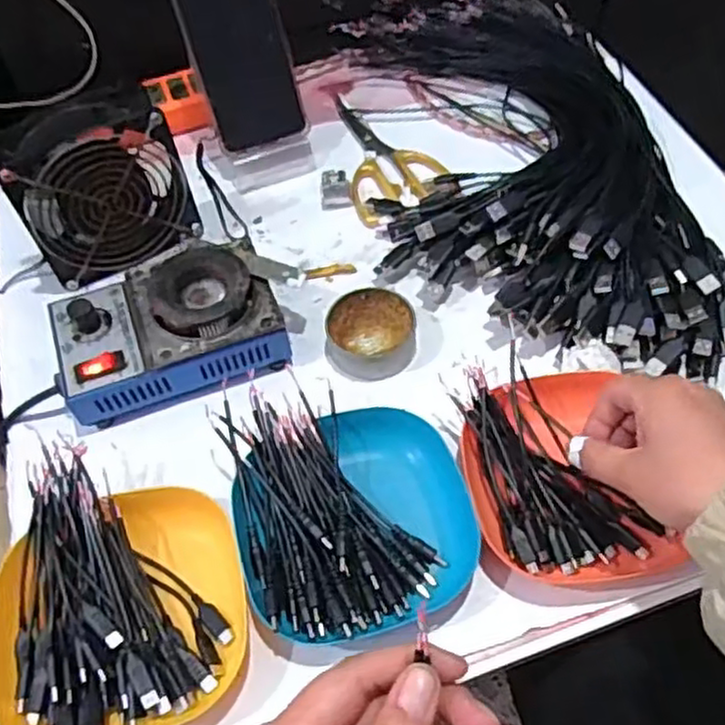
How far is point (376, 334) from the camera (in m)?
0.515
